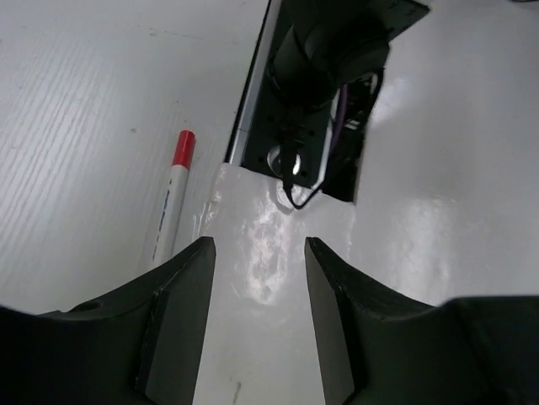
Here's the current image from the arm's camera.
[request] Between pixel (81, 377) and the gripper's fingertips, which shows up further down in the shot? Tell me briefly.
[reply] Pixel (81, 377) is further down in the shot.
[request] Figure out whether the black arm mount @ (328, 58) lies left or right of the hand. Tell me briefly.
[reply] Right, judging by the image.
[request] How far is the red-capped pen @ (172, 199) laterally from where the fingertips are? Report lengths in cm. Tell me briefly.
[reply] For the red-capped pen @ (172, 199): 6.8 cm left.
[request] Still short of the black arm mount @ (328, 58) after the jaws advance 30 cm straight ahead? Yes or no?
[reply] no
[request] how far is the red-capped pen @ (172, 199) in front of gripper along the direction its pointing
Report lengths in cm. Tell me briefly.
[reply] Roughly 7.8 cm.
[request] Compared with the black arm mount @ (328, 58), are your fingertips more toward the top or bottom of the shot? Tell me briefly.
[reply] The fingertips are nearer the bottom of the shot than the black arm mount @ (328, 58).
